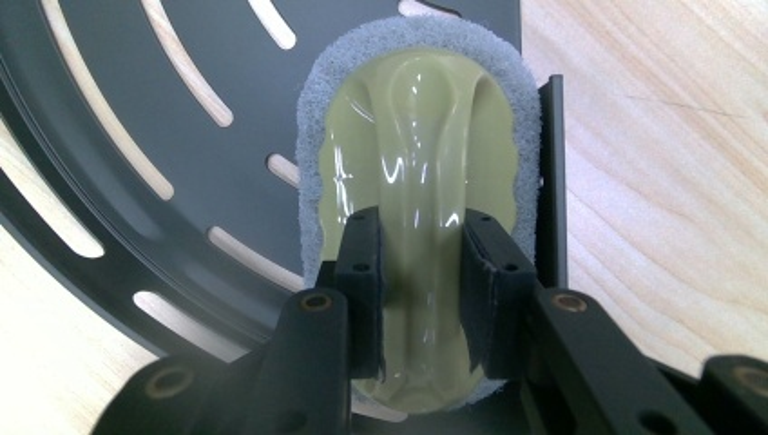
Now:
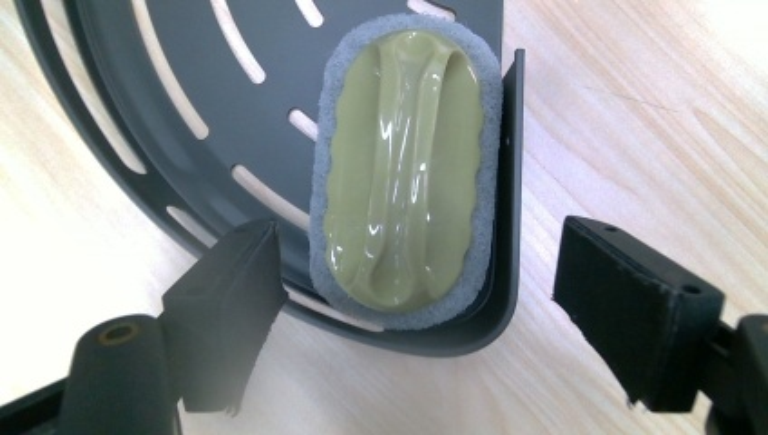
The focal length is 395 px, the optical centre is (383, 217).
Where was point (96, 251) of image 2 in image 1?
[63, 338]
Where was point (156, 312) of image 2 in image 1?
hidden
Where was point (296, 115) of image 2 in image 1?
[276, 161]
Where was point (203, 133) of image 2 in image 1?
[168, 192]
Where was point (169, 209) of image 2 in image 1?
[136, 296]
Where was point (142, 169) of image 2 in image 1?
[97, 249]
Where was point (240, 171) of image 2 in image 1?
[217, 234]
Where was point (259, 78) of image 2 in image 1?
[226, 120]
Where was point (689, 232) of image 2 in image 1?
[758, 261]
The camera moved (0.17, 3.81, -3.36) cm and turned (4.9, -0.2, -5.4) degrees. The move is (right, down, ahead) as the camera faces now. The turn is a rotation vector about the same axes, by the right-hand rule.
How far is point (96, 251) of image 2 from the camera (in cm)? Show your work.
Match in image 1: (63, 338)
Lens distortion: small
With the camera's turn undone = (63, 338) rotated by (-4.9, 0.2, 5.4) degrees = (45, 344)
Shift in y = 344 - 251 = 93 px
Pixels from centre = 344 - 217 = 127 px
Depth = (focal length * move down - pixels from centre * move ahead) / shift = (395 * 3.81 - 127 * (-3.36)) / 93 = (1504.95 - (-426.72)) / 93 = 1931.67 / 93 = 20.8 cm
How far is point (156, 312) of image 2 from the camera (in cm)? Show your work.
Match in image 1: hidden, so can't triangulate
Estimated depth ~ 20.6 cm
